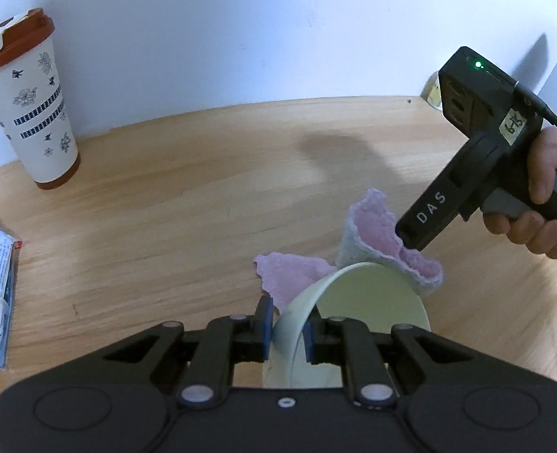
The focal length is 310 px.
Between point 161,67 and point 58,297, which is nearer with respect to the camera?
point 58,297

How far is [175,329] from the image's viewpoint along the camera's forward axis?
89 millimetres

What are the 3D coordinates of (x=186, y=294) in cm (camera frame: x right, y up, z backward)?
(-7.5, -5.4, -23.4)

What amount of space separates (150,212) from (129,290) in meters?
0.080

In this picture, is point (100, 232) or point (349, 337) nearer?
point (349, 337)

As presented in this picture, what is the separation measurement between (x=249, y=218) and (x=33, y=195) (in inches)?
10.08

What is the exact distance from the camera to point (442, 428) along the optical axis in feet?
0.138

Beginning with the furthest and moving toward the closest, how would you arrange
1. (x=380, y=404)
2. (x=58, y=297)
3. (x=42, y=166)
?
1. (x=42, y=166)
2. (x=58, y=297)
3. (x=380, y=404)

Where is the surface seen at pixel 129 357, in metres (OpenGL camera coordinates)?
(-0.043, -0.038, -0.074)

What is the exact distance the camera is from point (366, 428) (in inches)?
1.84

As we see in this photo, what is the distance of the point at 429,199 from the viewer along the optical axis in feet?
0.496

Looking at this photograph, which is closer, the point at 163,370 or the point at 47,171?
the point at 163,370

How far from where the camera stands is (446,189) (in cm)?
14.4

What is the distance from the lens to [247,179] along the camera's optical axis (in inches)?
12.00

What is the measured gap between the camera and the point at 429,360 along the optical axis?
67 mm

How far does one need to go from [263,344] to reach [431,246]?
0.251 meters

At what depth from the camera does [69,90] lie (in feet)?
0.837

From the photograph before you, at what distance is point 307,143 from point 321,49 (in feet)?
0.412

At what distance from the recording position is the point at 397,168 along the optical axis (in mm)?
341

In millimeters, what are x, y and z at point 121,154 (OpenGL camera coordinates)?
(-179, 81, -307)

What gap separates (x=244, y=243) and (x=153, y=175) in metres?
0.125

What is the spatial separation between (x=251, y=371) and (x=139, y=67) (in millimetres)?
316

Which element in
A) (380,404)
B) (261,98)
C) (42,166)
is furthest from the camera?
(261,98)
